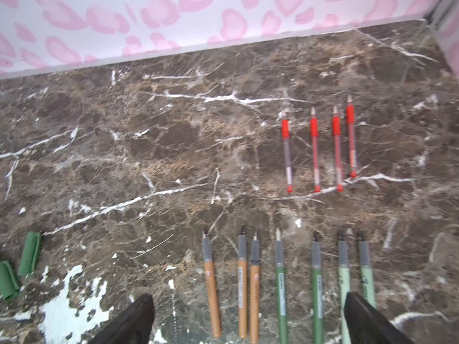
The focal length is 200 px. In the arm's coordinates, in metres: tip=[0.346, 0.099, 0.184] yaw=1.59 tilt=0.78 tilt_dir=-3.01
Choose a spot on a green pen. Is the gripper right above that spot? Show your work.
Green pen: pixel (280, 267)
Going straight down, the gripper lands at: (261, 259)
Gap right in the picture ≈ 0.024 m
Gap up in the picture ≈ -0.008 m
Picture right, in the arm's axes = (cos(yaw), sin(yaw)) = (cos(1.59), sin(1.59)) = (-0.019, 1.000)
Picture up, in the arm's axes = (-sin(yaw), cos(yaw)) = (-1.000, -0.019)
Move = gap right × picture right + gap up × picture up = 0.024 × (-0.019, 1.000) + (-0.008) × (-1.000, -0.019) = (0.008, 0.024) m
Target = tip + move = (0.346, 0.099) + (0.008, 0.024) = (0.354, 0.123) m
Length of the move = √(0.008² + 0.024²) = 0.025 m
Lined up (within 0.02 m)? 0.025 ≥ 0.02, so no
